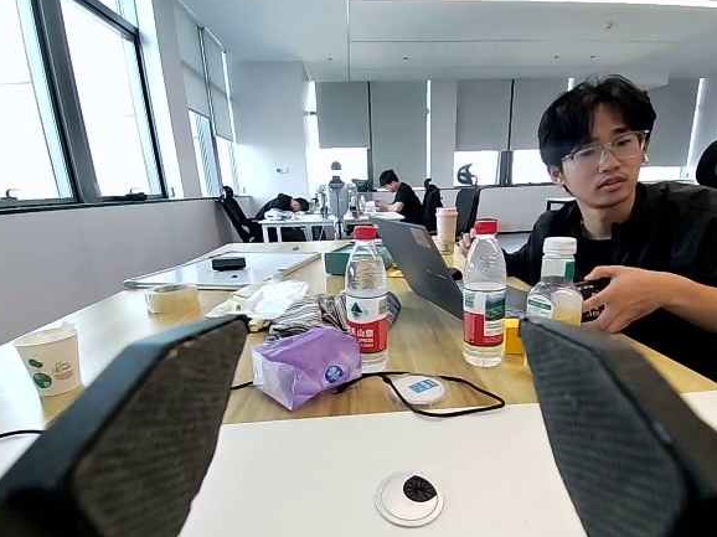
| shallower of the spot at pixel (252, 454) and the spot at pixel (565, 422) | The spot at pixel (565, 422). |
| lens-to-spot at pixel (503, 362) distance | 22.9 in. |
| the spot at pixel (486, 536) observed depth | 10.9 in. |
